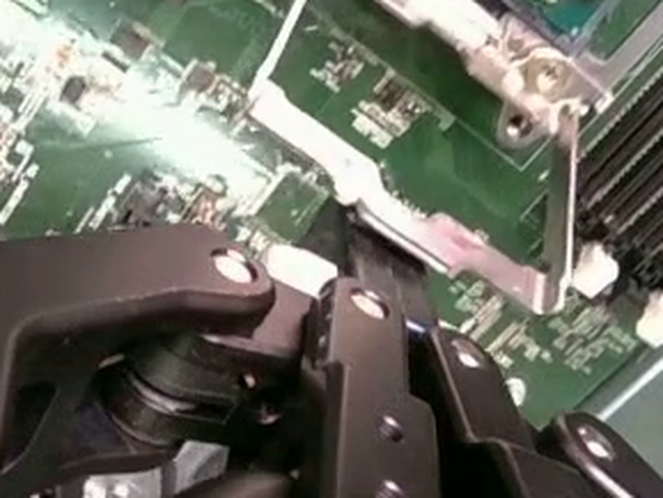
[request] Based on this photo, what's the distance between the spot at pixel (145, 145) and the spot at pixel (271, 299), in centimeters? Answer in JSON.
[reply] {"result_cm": 9.2}
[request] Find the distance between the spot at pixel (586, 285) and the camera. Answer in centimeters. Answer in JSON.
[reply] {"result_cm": 19.5}
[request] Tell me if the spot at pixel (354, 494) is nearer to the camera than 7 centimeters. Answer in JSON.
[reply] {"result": false}
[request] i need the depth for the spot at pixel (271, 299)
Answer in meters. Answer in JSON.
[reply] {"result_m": 0.120}
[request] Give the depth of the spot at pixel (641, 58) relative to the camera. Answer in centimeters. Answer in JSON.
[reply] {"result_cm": 19.1}
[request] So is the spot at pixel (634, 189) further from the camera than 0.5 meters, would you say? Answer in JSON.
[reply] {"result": false}
